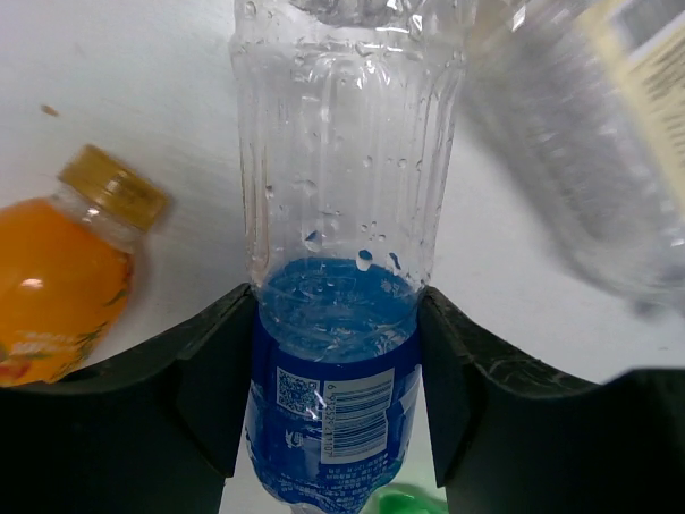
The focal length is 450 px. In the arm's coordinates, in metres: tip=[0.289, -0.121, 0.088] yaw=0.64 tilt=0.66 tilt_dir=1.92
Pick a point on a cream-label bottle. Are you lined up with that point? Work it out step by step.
Cream-label bottle: pixel (664, 77)
Where the gripper would land if lowered straight down: (338, 296)
Error right in the image ≈ 0.115 m
Error up in the image ≈ 0.071 m
Image right, in the arm's axes = (cos(yaw), sin(yaw)) = (cos(0.64), sin(0.64)) = (0.802, 0.597)
Image up, in the arm's axes = (-sin(yaw), cos(yaw)) = (-0.597, 0.802)
Move = error right · image right + error up · image up = 0.115 · (0.802, 0.597) + 0.071 · (-0.597, 0.802) = (0.050, 0.126) m
New position = tip + move = (0.289, -0.121) + (0.050, 0.126) = (0.339, 0.005) m
Length of the move = √(0.050² + 0.126²) = 0.136 m
Lined up (within 0.02 m)? 0.136 ≥ 0.02, so no
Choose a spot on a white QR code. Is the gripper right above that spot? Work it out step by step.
White QR code: pixel (297, 393)
Where the gripper would land if lowered straight down: (338, 296)
Error right in the image ≈ -0.016 m
Error up in the image ≈ -0.017 m
Image right, in the arm's axes = (cos(yaw), sin(yaw)) = (cos(0.64), sin(0.64)) = (0.802, 0.597)
Image up, in the arm's axes = (-sin(yaw), cos(yaw)) = (-0.597, 0.802)
Move = error right · image right + error up · image up = -0.016 · (0.802, 0.597) + (-0.017) · (-0.597, 0.802) = (-0.003, -0.023) m
New position = tip + move = (0.289, -0.121) + (-0.003, -0.023) = (0.286, -0.144) m
Length of the move = √((-0.003)² + (-0.023)²) = 0.023 m
Lined up (within 0.02 m)? 0.023 ≥ 0.02, so no
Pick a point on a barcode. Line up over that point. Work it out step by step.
Barcode: pixel (361, 422)
Where the gripper would land if lowered straight down: (338, 296)
Error right in the image ≈ 0.001 m
Error up in the image ≈ -0.027 m
Image right, in the arm's axes = (cos(yaw), sin(yaw)) = (cos(0.64), sin(0.64)) = (0.802, 0.597)
Image up, in the arm's axes = (-sin(yaw), cos(yaw)) = (-0.597, 0.802)
Move = error right · image right + error up · image up = 0.001 · (0.802, 0.597) + (-0.027) · (-0.597, 0.802) = (0.017, -0.021) m
New position = tip + move = (0.289, -0.121) + (0.017, -0.021) = (0.306, -0.142) m
Length of the move = √(0.017² + (-0.021)²) = 0.027 m
Already lined up (within 0.02 m)? 0.027 ≥ 0.02, so no
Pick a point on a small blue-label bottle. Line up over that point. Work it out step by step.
Small blue-label bottle: pixel (335, 424)
Where the gripper would land if lowered straight down: (338, 296)
Error right in the image ≈ -0.007 m
Error up in the image ≈ -0.026 m
Image right, in the arm's axes = (cos(yaw), sin(yaw)) = (cos(0.64), sin(0.64)) = (0.802, 0.597)
Image up, in the arm's axes = (-sin(yaw), cos(yaw)) = (-0.597, 0.802)
Move = error right · image right + error up · image up = -0.007 · (0.802, 0.597) + (-0.026) · (-0.597, 0.802) = (0.010, -0.025) m
New position = tip + move = (0.289, -0.121) + (0.010, -0.025) = (0.299, -0.146) m
Length of the move = √(0.010² + (-0.025)²) = 0.027 m
Already lined up (within 0.02 m)? 0.027 ≥ 0.02, so no
